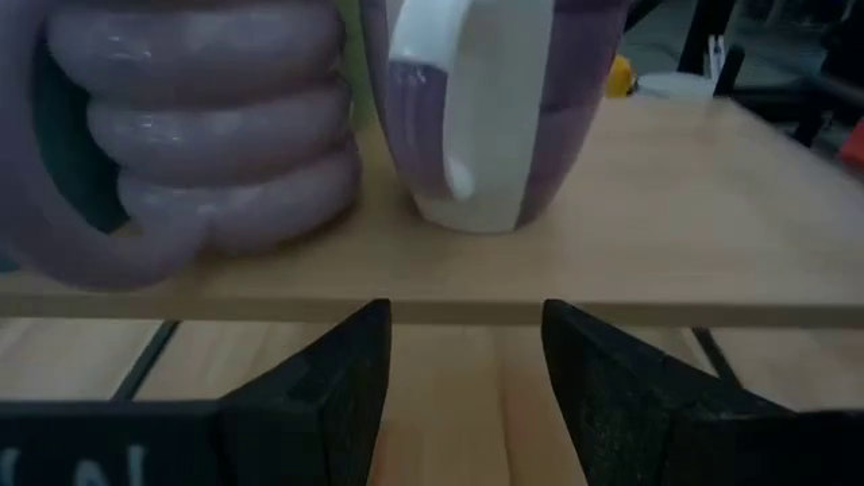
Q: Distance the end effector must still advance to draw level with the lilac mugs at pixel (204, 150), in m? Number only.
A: 0.026
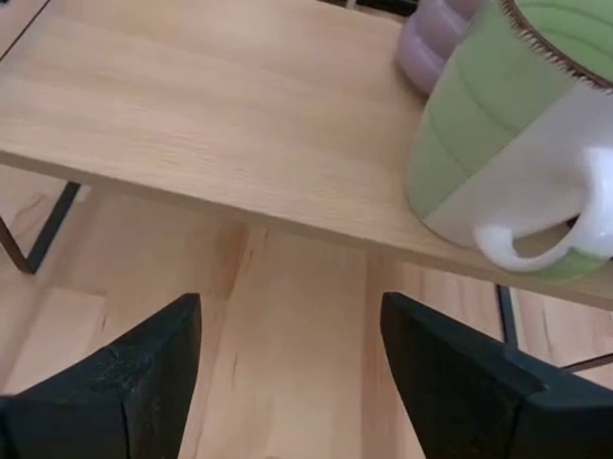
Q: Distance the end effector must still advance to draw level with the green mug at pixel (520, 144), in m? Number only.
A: 0.052
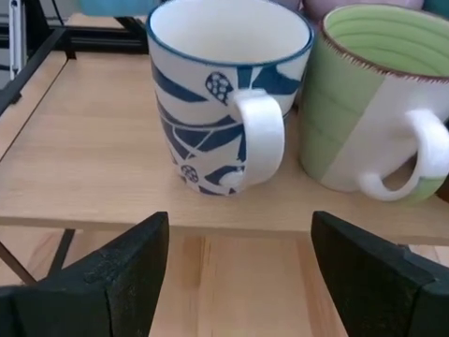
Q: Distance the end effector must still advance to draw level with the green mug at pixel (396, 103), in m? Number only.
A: 0.055
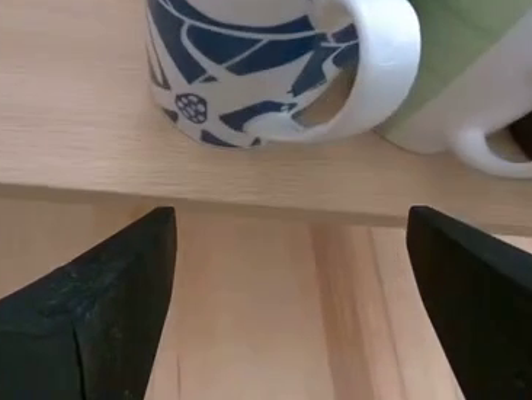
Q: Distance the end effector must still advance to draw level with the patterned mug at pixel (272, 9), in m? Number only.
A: 0.035
